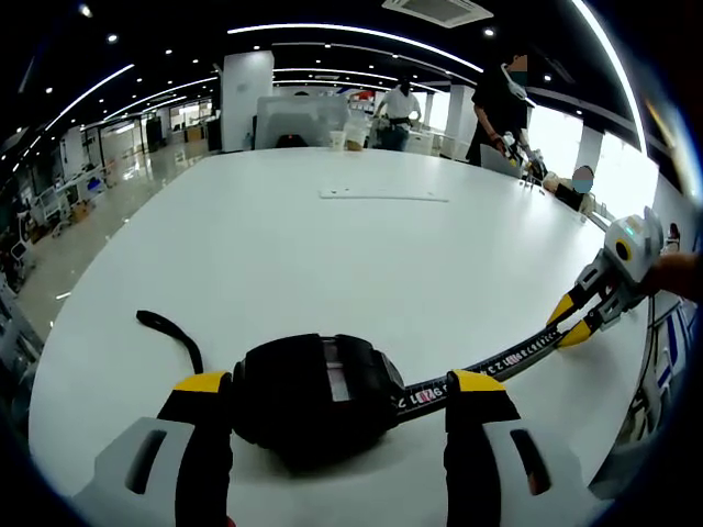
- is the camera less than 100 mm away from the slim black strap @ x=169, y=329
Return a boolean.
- False
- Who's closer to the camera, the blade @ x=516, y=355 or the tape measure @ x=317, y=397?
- The tape measure
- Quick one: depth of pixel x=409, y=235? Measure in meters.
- 0.347 m
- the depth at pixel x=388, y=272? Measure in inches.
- 10.6 in
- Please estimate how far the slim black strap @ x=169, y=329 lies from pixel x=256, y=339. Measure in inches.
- 3.6 in
